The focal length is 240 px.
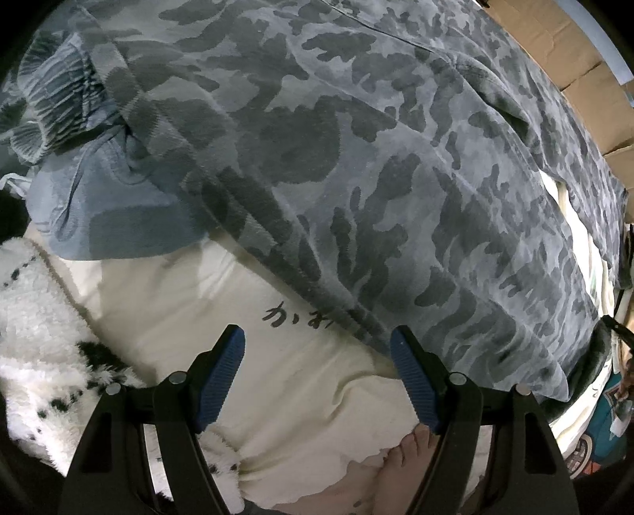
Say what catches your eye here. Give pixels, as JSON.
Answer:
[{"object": "gathered waistband", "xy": [59, 90]}, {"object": "fluffy white spotted cloth", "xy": [39, 336]}]

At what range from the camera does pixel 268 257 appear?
156 mm

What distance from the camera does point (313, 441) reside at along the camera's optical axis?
166mm

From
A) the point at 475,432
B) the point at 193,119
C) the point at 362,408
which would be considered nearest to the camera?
the point at 475,432

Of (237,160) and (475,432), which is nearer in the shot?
(475,432)

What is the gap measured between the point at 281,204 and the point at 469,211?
0.512 ft

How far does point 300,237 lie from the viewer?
15.7 cm

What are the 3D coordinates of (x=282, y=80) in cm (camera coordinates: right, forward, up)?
(-2.4, 15.0, 14.8)

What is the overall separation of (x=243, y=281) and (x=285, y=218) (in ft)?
0.18

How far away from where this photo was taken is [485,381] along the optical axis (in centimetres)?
17.1

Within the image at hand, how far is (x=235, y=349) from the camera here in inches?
3.88

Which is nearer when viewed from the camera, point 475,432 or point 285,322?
point 475,432

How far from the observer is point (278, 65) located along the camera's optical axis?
149mm

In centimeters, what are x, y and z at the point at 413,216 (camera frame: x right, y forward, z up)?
(7.6, 16.8, 3.7)

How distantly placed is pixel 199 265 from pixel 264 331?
6.9 centimetres

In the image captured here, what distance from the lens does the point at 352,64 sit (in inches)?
6.39

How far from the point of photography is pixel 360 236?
6.41 inches

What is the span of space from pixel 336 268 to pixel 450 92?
0.695ft
